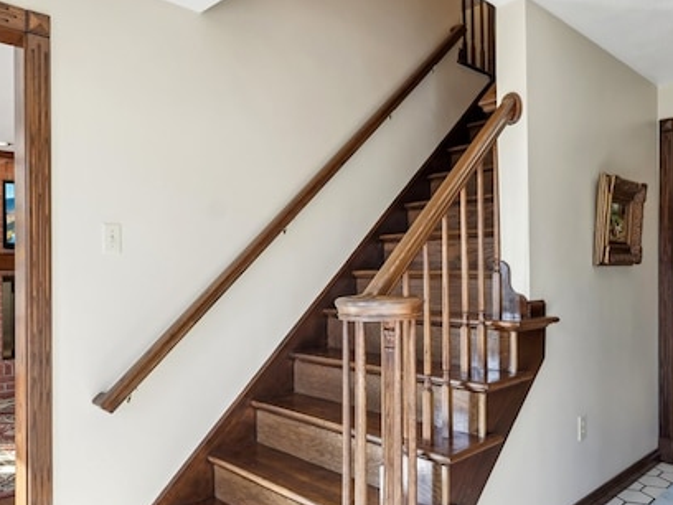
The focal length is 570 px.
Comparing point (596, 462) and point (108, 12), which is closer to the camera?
point (108, 12)

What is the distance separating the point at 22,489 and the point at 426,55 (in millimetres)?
3019

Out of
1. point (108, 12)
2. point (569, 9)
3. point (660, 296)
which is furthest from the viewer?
point (660, 296)

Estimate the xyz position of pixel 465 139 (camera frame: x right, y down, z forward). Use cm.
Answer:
(84, -73, 370)

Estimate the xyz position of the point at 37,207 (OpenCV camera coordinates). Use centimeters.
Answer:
(-97, -15, 182)

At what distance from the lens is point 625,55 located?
2942mm

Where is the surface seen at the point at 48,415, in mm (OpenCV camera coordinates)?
(-950, 536, 1829)

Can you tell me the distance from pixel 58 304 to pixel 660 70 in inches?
127

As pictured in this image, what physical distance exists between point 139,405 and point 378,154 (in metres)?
1.77

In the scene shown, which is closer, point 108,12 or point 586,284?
point 108,12

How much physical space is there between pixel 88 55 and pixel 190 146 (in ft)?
1.56

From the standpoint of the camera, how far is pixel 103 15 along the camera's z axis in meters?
2.00

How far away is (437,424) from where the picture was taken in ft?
6.50

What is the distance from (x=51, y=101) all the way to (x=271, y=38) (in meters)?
1.07

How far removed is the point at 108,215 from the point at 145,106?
436 millimetres

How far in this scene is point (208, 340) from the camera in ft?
7.51

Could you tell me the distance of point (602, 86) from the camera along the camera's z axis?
2859 millimetres

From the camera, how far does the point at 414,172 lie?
10.9 ft

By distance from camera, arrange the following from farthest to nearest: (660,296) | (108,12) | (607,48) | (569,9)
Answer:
(660,296) → (607,48) → (569,9) → (108,12)

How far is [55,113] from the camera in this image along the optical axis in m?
1.87

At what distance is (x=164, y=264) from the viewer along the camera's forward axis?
7.07 feet

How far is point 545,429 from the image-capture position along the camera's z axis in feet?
7.50

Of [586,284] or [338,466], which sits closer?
[338,466]
